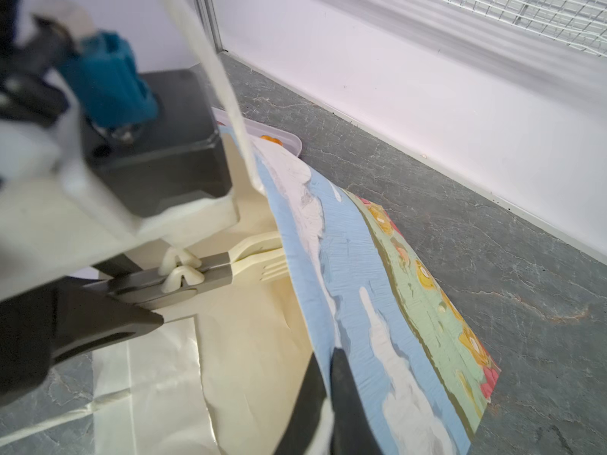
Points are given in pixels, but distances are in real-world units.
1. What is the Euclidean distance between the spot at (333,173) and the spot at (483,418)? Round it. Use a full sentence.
The vector from the spot at (333,173) to the spot at (483,418) has a length of 38 cm.
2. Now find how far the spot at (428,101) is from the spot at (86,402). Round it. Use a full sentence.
In the real scene, the spot at (86,402) and the spot at (428,101) are separated by 62 cm, point to point.
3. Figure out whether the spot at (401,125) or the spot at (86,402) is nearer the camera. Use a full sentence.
Between the spot at (86,402) and the spot at (401,125), the one closer to the camera is the spot at (86,402).
